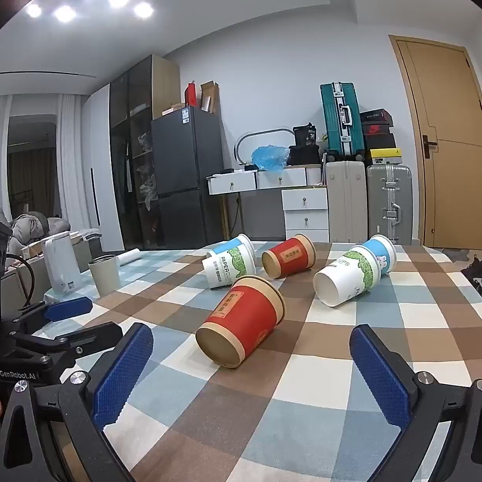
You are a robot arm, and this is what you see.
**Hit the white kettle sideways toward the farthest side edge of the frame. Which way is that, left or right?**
Right.

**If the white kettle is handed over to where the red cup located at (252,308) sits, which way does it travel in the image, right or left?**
Right.

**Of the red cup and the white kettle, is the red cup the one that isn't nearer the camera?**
No.

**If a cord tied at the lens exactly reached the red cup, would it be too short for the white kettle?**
Yes.

